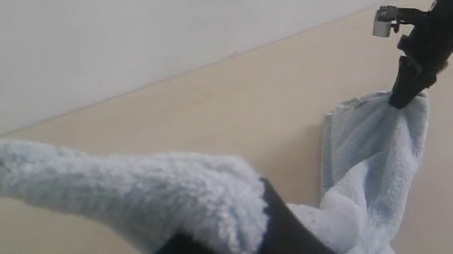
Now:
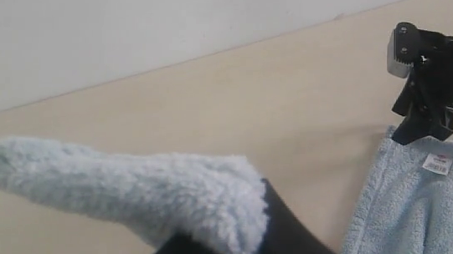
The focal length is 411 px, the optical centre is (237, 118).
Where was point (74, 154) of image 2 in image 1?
moved
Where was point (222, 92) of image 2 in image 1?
[122, 137]
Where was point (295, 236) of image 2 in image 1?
on the gripper
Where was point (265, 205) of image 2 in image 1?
on the gripper
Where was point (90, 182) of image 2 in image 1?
moved
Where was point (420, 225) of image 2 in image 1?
hidden
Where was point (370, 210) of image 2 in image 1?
hidden
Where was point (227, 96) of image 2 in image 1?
[127, 141]
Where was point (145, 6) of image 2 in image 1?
[33, 58]
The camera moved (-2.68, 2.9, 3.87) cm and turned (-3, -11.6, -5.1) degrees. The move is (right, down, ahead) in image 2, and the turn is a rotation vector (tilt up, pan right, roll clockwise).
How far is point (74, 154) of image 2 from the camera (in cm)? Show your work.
Match in image 1: it moved, so can't triangulate
Estimated depth ≈ 11.0 cm
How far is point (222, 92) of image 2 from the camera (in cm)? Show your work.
Match in image 1: (122, 137)
Lens distortion: small
With the camera's turn undone = (122, 137) rotated by (3, 11.6, 5.1) degrees = (208, 109)
Shift in y = 109 − 92 = 17 px
Pixels from centre = 109 − 118 = -9 px
Depth = (focal length × move down − pixels from centre × move ahead) ÷ shift = (411 × 2.9 − (-9) × 3.87) ÷ 17 = (1191.9 − (-34.83)) ÷ 17 = 1226.73 ÷ 17 = 72.2 cm
